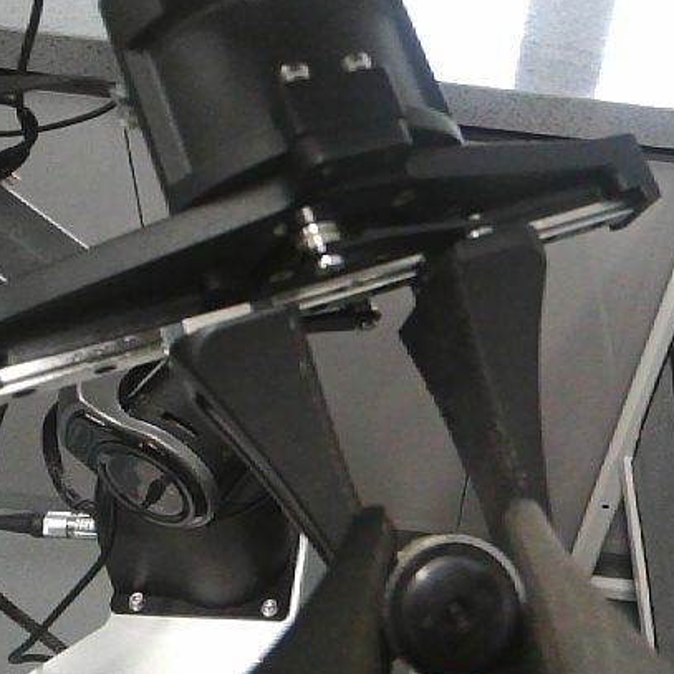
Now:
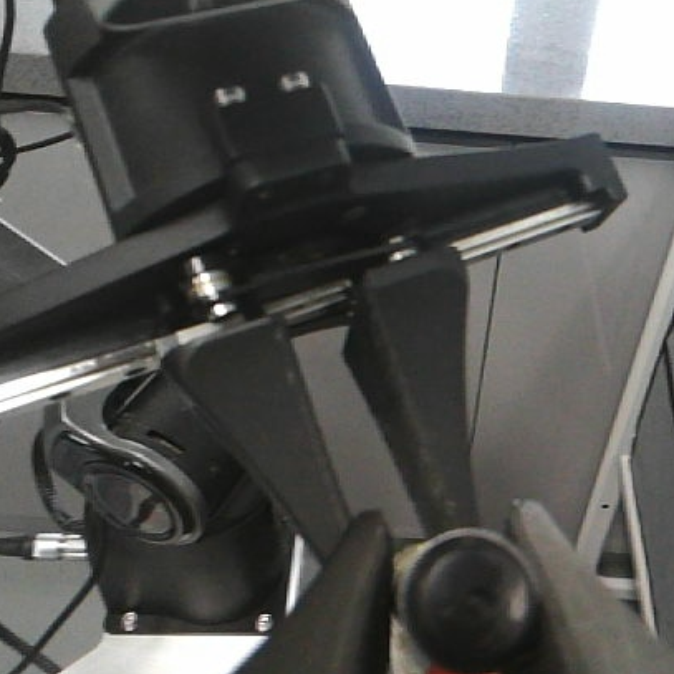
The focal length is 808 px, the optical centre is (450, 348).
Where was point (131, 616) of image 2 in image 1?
[138, 597]
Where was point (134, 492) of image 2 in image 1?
[147, 473]
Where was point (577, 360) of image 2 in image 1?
[582, 360]
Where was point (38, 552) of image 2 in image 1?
[48, 529]
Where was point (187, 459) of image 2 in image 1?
[201, 443]
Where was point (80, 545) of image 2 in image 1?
[88, 524]
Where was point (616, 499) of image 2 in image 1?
[617, 500]
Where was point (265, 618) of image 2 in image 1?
[270, 603]
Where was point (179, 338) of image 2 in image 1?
[217, 318]
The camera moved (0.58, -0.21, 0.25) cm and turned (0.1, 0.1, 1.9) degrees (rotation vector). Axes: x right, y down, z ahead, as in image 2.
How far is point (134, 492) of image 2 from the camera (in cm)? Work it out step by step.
Same point in image 1: (147, 473)
Lens distortion: small
With the camera's turn undone = (147, 473) rotated by (-0.1, -0.1, -1.9) degrees = (150, 485)
Shift in x = 150 − 134 = 16 px
Pixels from centre = 150 − 450 = -300 px
Depth = (focal length × move right − pixels from centre × move ahead) ÷ shift = (808 × 0.58 − (-300) × 0.25) ÷ 16 = (468.64 − (-75)) ÷ 16 = 543.64 ÷ 16 = 34.0 cm
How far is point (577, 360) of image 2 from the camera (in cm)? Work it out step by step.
Same point in image 1: (582, 360)
Lens distortion: small
With the camera's turn undone = (582, 360) rotated by (-0.1, -0.1, -1.9) degrees = (581, 357)
Shift in x = 581 − 577 = 4 px, too small to triangulate
Depth ≈ 96.0 cm
